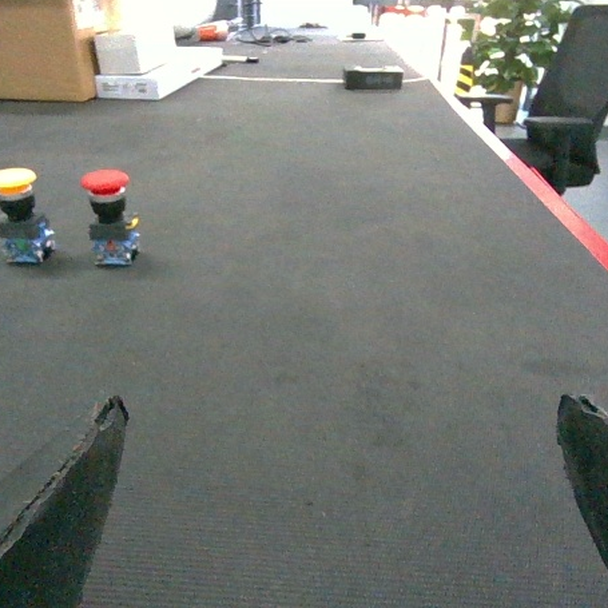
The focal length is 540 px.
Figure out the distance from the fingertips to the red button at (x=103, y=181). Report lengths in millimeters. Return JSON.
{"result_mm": 400}

